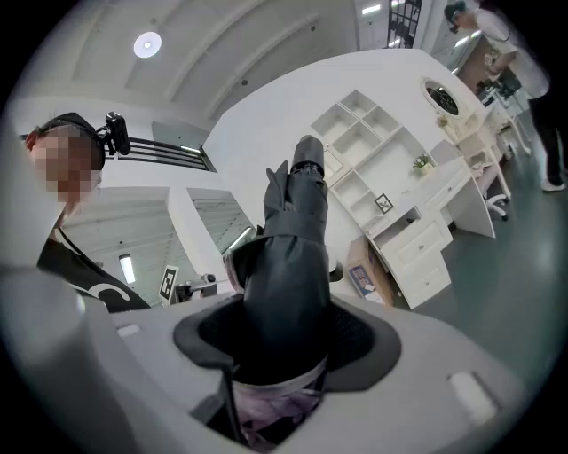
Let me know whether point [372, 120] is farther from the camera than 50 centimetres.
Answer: Yes
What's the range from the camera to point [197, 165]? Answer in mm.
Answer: Roughly 2134 millimetres
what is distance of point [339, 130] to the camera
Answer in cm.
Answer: Roughly 131.9 centimetres
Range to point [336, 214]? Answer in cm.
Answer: Roughly 148.6 centimetres
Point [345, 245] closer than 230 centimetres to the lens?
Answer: Yes
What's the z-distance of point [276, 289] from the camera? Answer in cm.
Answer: Roughly 8.2 centimetres
